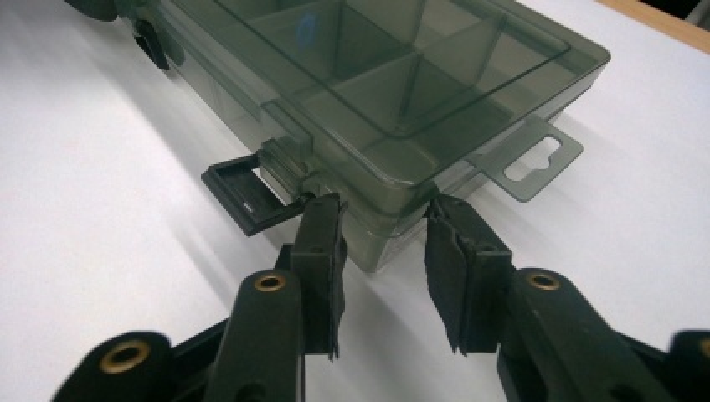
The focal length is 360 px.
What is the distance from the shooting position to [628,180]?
172 millimetres

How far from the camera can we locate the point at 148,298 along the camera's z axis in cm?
11.7

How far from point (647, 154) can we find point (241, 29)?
7.90 inches

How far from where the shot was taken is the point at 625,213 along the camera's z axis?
0.160 meters

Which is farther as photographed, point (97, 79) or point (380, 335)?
point (97, 79)

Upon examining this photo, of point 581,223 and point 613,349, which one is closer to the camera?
point 613,349

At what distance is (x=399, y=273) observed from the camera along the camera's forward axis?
13.1cm

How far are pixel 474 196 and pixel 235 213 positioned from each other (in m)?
0.101

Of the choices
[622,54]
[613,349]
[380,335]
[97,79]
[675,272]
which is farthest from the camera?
[622,54]

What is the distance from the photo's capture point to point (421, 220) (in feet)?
0.346

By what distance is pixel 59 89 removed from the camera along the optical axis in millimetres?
169

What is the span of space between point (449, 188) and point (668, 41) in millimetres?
269

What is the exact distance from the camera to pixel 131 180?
0.144m

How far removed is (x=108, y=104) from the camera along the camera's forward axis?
0.166m

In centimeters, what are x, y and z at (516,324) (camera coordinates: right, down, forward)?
(2.8, 2.1, 6.3)

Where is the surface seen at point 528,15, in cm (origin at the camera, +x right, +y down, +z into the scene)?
(8.0, -8.5, 16.5)

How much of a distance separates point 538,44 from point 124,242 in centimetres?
18.6

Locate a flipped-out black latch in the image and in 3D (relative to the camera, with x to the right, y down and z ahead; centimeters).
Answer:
[243,196], at (-3.3, -0.2, 11.1)
